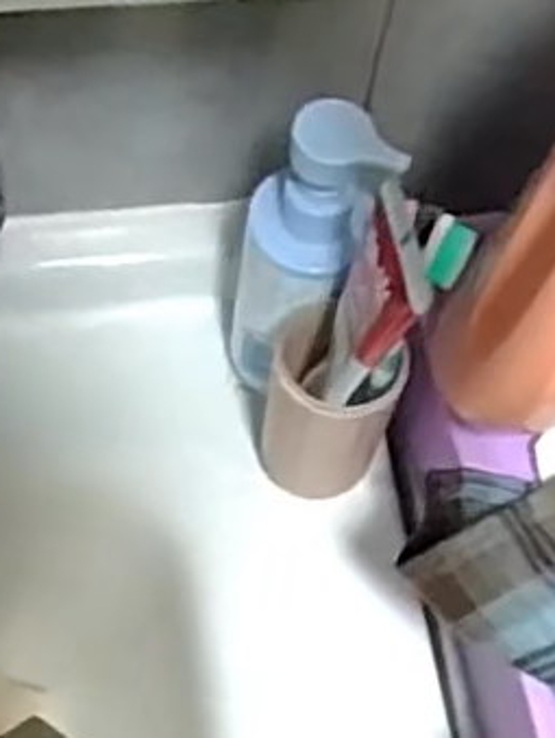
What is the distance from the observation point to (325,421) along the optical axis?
0.560m

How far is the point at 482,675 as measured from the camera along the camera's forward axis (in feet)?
1.944

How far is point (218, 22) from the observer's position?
58.1 cm

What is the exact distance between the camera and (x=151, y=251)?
2.180 feet

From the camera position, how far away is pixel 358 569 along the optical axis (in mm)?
627

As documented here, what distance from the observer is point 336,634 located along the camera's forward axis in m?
0.609

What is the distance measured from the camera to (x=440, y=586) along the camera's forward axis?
0.502m

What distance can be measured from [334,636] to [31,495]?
0.627 ft

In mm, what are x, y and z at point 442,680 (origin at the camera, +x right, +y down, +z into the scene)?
(81, 152, 597)

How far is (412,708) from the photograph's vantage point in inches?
23.41

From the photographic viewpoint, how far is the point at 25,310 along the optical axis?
0.657m

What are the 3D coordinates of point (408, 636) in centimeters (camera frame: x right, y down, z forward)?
(6.6, 13.4, 61.3)

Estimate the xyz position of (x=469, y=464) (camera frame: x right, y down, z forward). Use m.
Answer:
(0.081, 0.041, 0.533)

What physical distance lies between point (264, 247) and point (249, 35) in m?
0.095

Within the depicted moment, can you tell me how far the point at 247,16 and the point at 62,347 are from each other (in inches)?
7.68

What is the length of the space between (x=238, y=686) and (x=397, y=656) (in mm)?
82

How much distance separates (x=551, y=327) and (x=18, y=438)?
13.07 inches
